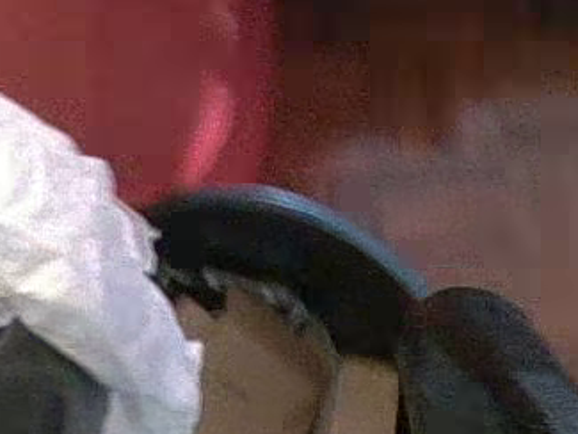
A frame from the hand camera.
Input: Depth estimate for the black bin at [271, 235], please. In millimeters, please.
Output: about 466 mm
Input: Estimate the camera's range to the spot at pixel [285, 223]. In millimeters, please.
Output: about 449 mm
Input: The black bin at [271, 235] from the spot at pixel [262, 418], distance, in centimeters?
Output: about 13.6 cm
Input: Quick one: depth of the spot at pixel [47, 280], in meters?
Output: about 0.073 m
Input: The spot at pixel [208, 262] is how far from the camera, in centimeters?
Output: about 49.4 cm
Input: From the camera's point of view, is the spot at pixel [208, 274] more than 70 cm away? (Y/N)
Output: N
